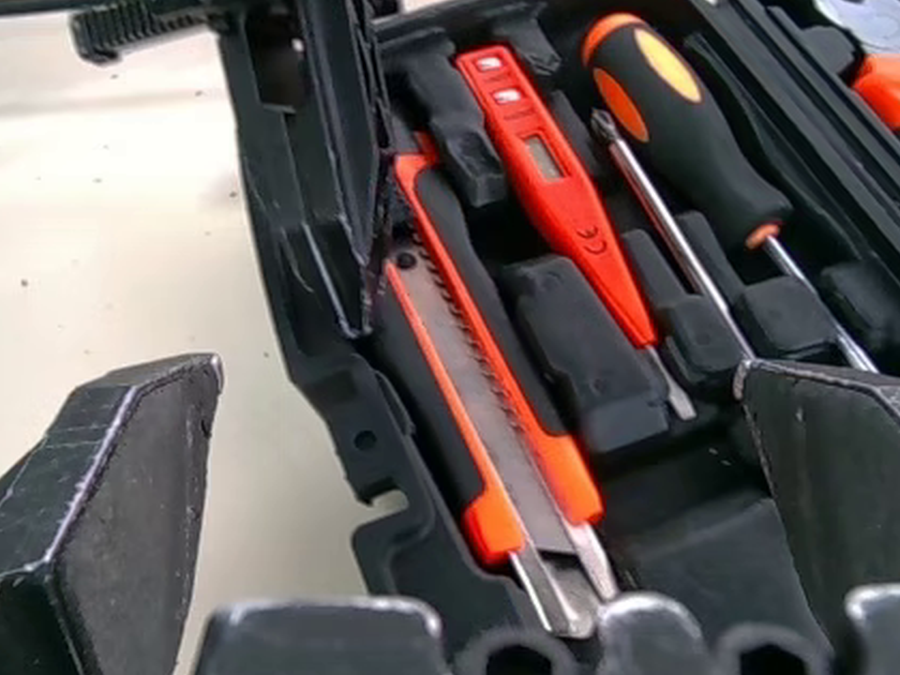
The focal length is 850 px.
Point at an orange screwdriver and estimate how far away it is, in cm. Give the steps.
Position in the image: (551, 181)
Edge pixels: (553, 250), (609, 219)
Size in pixels = √((609 − 553)² + (250 − 219)²) = 64 px
Physical size ≈ 1.6 cm
Depth = focal length × physical size ÷ size in pixels = 850 × 1.6 ÷ 64 = 21.2 cm
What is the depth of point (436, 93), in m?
0.238
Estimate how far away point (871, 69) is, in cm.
23.0
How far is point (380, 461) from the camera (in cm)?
17.4
